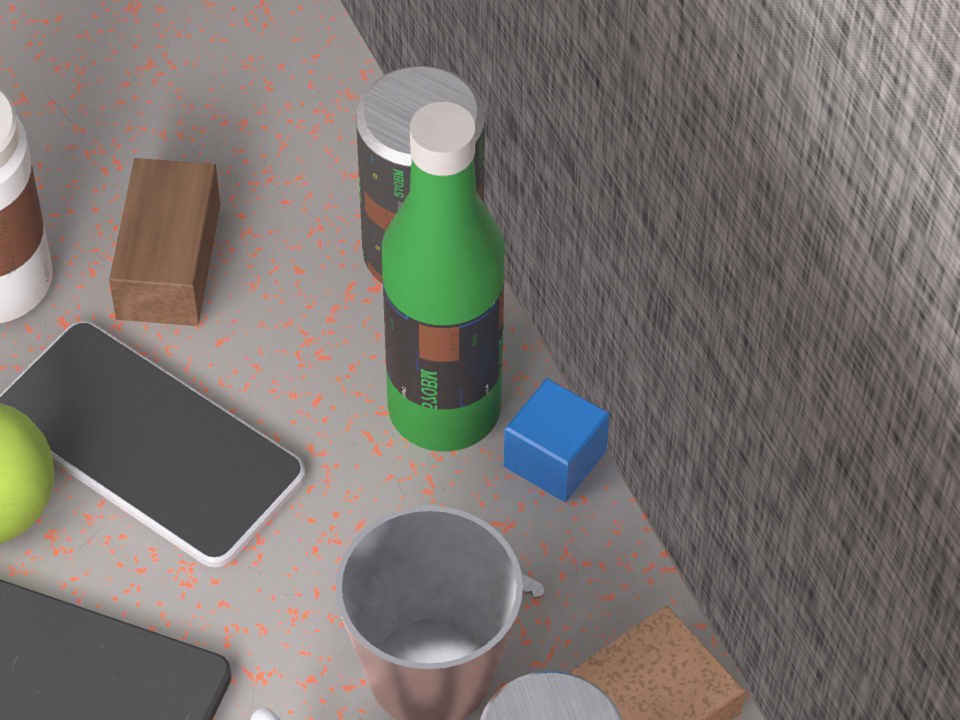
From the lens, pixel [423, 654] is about 140 centimetres away.
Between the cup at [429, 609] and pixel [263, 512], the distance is 10 centimetres.
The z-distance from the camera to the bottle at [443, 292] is 136 centimetres.
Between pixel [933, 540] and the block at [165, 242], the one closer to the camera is the block at [165, 242].
